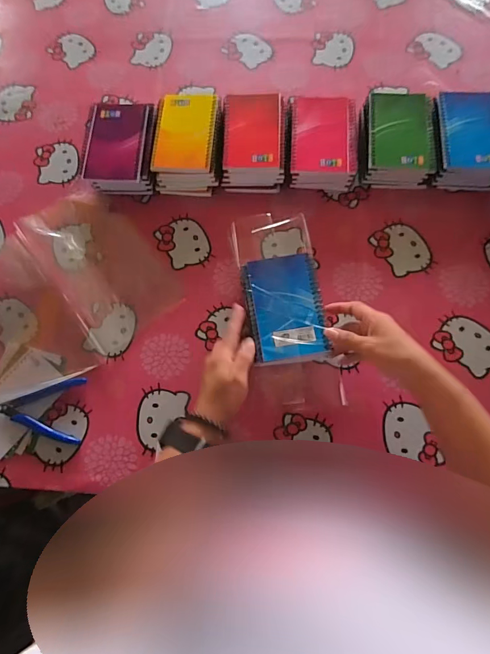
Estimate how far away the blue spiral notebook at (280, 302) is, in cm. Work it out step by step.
Edge pixels: (275, 256), (294, 362)
Actual size ≈ 13.6 cm
Size in pixels = √((294 − 275)² + (362 − 256)²) = 108 px
Focal length ≈ 360 px
Depth = focal length × actual size ÷ size in pixels = 360 × 13.6 ÷ 108 = 45.3 cm
